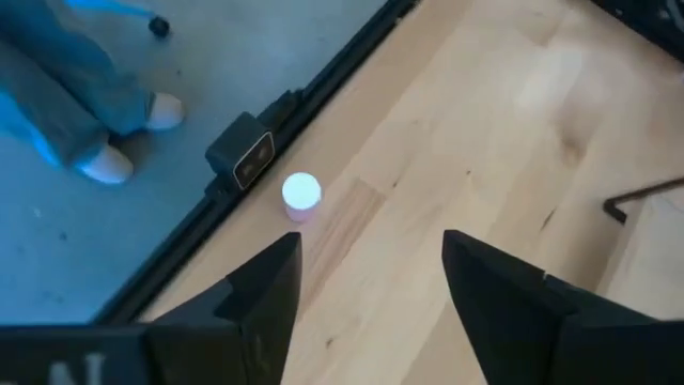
How far are the pincers' tips from the white cap, in centimetres?

14.0 centimetres

